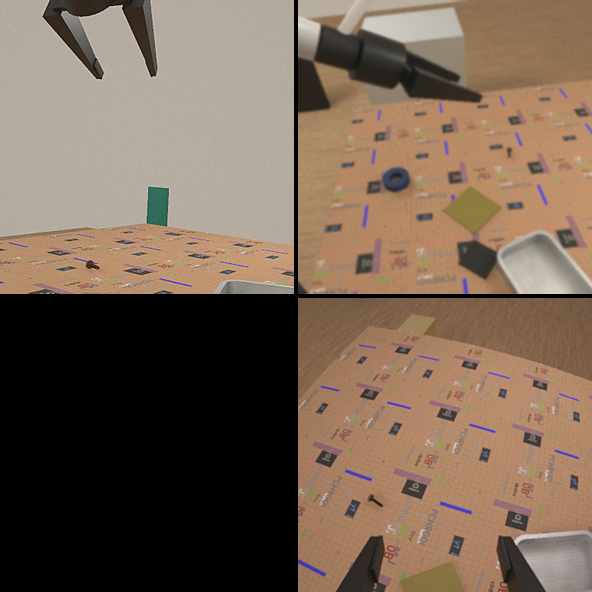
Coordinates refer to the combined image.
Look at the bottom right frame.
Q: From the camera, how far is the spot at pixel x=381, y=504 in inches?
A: 18.8
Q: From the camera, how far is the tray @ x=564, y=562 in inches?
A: 16.9
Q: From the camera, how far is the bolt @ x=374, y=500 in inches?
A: 18.9
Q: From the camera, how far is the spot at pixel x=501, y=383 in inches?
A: 27.6
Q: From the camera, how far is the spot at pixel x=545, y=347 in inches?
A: 91.0
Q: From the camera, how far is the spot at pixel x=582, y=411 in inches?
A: 26.1
